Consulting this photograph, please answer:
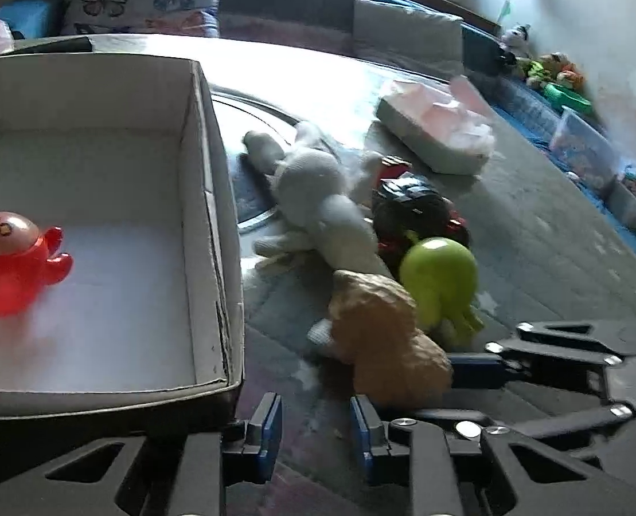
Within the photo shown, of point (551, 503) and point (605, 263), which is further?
point (605, 263)

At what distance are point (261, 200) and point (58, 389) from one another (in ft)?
0.648

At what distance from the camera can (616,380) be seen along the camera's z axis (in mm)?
146

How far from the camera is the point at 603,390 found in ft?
0.493

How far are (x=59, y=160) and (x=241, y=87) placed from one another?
0.241 metres

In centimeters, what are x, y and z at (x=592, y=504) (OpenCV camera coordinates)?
(4.8, 4.1, 5.4)

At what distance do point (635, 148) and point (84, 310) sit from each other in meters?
2.323

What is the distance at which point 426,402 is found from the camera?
173 mm

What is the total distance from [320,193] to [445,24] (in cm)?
206.7

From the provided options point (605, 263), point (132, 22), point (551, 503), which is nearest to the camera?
point (551, 503)

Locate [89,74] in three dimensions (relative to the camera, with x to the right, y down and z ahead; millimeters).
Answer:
(-181, -152, 285)

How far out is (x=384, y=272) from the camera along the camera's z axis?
0.796ft

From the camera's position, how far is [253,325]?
221 millimetres

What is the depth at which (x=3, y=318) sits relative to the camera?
6.59 inches

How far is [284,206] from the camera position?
28.1 centimetres

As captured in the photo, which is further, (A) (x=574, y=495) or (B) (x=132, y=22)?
(B) (x=132, y=22)

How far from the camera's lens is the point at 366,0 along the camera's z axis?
1.772m

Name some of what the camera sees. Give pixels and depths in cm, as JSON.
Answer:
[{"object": "red round toy", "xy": [7, 267], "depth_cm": 15.0}, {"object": "white cardboard box", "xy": [216, 219], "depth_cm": 16.9}, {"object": "tissue pack", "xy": [440, 130], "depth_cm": 40.5}]
